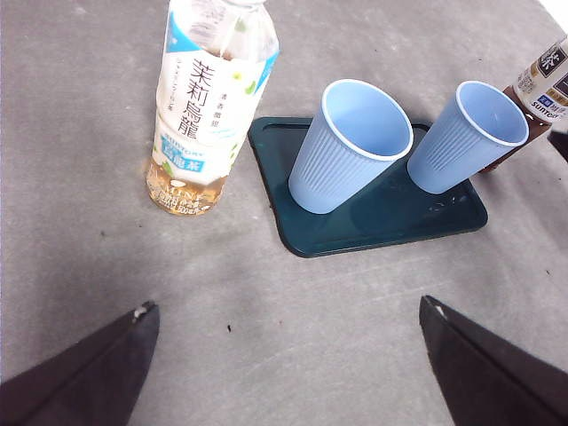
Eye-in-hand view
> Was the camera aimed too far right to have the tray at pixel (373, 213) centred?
no
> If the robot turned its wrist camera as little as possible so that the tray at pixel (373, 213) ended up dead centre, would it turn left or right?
right
